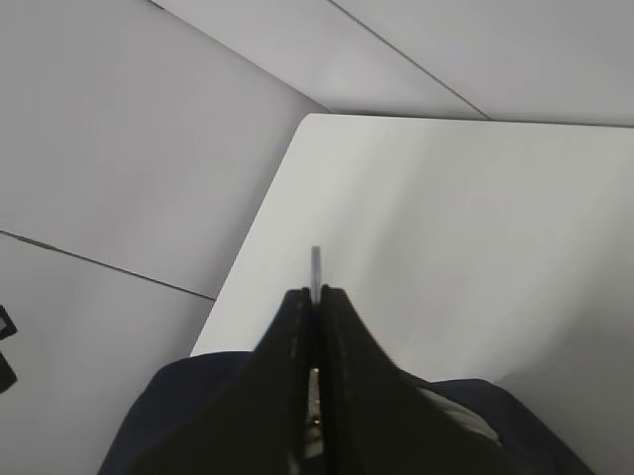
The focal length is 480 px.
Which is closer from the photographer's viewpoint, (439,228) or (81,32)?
(439,228)

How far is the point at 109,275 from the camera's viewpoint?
0.792 m

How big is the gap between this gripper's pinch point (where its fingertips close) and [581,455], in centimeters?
20.8

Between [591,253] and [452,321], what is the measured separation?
0.109 metres

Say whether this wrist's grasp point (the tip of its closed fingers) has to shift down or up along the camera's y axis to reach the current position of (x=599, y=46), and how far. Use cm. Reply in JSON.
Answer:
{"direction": "up", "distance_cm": 10.9}

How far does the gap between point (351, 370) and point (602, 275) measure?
9.72 inches

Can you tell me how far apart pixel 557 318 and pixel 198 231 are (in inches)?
25.29

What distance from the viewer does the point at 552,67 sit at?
0.280 meters

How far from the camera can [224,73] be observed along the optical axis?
0.763m

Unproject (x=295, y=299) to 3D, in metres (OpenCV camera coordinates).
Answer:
(-0.005, 0.018, 0.109)

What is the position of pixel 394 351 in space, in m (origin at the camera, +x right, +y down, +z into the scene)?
(0.062, 0.109, 0.398)

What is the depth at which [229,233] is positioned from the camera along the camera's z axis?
0.852m

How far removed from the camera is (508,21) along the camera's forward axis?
10.03 inches

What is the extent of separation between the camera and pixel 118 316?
2.677ft

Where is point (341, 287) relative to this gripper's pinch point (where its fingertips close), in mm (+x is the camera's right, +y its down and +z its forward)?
(24, 46, 383)

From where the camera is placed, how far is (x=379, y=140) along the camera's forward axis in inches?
21.81

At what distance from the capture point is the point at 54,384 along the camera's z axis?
805 millimetres

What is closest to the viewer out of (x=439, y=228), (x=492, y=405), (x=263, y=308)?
(x=492, y=405)

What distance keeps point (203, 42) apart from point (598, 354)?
0.669 metres

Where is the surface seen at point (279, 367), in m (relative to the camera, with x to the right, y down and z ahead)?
(-0.007, 0.025, 0.082)

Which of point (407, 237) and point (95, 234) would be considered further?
point (95, 234)

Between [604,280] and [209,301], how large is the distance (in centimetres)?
70.7

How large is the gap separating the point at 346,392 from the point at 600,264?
25.5cm

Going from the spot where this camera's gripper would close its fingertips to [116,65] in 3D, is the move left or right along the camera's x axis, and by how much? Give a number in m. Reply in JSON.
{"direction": "left", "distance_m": 0.291}

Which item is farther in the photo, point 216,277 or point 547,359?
point 216,277

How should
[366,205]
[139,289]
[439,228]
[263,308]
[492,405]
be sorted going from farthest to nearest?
[139,289] → [263,308] → [366,205] → [439,228] → [492,405]

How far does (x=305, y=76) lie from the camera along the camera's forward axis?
64.6cm
